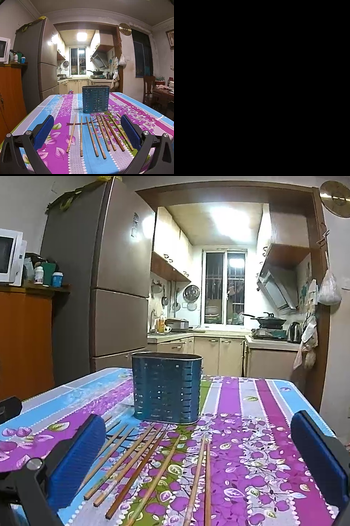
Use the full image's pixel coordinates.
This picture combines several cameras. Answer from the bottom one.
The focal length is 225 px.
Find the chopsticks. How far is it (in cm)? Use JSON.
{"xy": [159, 474], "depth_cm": 28.2}
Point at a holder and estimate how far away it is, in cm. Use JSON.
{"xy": [166, 386], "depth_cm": 44.8}
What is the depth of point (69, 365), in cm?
111.0
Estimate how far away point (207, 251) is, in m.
3.72
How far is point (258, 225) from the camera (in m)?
2.63
